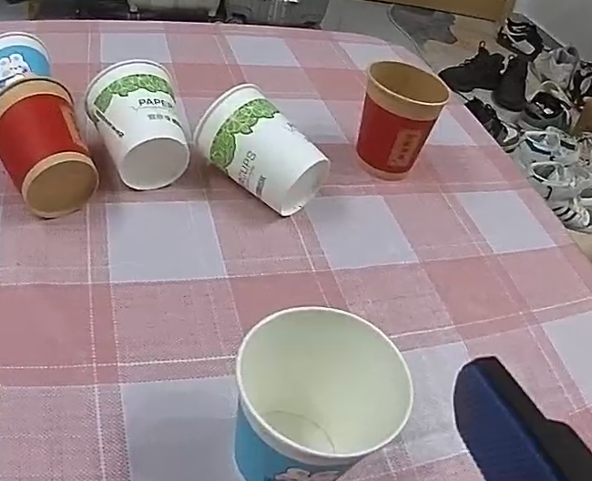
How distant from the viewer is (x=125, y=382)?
29.0 centimetres

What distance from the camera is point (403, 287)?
0.39 metres

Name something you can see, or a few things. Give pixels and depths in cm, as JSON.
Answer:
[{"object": "upright red cup", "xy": [399, 120], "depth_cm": 43.7}, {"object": "blue cup", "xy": [317, 416], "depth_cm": 29.6}]

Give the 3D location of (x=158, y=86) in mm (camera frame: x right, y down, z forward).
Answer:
(-103, -116, 403)

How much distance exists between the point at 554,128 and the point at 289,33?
1153 mm

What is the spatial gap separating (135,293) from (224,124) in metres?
0.14

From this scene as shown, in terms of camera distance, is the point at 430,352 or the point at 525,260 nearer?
the point at 430,352

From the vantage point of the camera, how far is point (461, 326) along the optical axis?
1.236 ft

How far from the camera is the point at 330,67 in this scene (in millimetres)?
629

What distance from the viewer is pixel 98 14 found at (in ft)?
5.28

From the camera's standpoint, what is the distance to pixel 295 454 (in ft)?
0.67

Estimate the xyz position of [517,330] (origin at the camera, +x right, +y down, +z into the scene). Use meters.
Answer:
(0.163, 0.067, 0.386)

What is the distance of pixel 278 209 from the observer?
1.328 feet

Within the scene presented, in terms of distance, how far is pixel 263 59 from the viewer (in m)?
0.61

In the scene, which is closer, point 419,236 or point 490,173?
point 419,236

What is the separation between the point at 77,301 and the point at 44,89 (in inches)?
6.22

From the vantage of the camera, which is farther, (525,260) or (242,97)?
(525,260)

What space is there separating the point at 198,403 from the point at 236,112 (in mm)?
208
